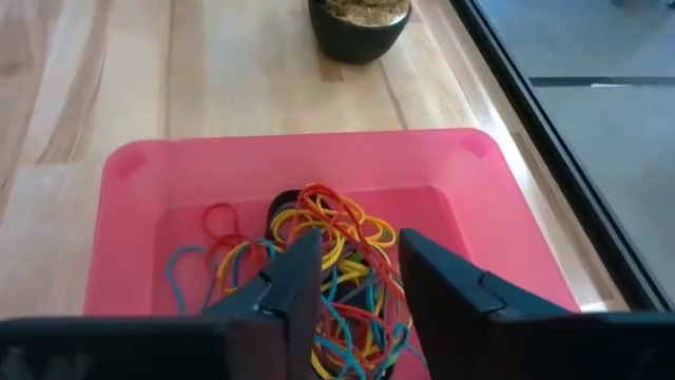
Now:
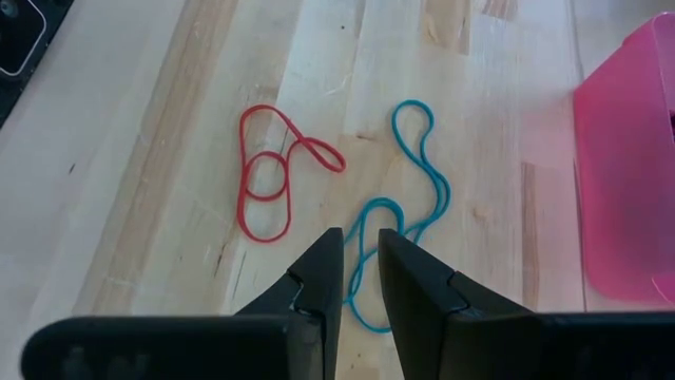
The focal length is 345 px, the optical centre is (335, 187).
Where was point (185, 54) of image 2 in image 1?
out of view
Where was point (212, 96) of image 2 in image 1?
out of view
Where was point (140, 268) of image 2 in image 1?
out of view
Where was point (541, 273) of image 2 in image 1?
out of view
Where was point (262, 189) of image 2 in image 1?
out of view
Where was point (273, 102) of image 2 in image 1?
out of view
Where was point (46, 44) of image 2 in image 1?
out of view
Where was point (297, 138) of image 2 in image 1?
out of view
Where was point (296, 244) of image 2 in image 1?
out of view
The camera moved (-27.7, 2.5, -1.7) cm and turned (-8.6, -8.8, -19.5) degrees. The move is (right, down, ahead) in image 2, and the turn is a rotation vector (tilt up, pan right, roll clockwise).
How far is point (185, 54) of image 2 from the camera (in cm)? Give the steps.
Same point in image 1: out of view, so can't triangulate
Depth ≈ 22.2 cm
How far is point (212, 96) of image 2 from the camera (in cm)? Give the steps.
Same point in image 1: out of view, so can't triangulate
Depth ≈ 21.6 cm
